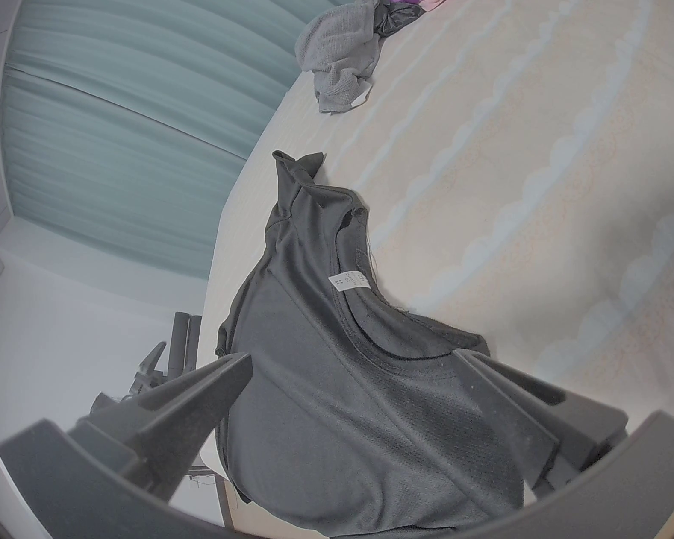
(1) between the spot at pixel (326, 369) and the spot at pixel (274, 281) which is further from camera
Solution: spot at pixel (274, 281)
(2) How far does the camera sit from the spot at pixel (364, 63), in cm? Leave out the unit.
Solution: 27
(3) what depth is the spot at pixel (163, 311) at
Measure in cm. Leave out the unit.
Solution: 200
(4) Tell me the distance from the camera to the spot at pixel (170, 279). Measure in cm. Leave out the unit.
Solution: 215
(5) Find the depth of the spot at pixel (169, 155). Measure in cm. Leave out the unit.
Solution: 125
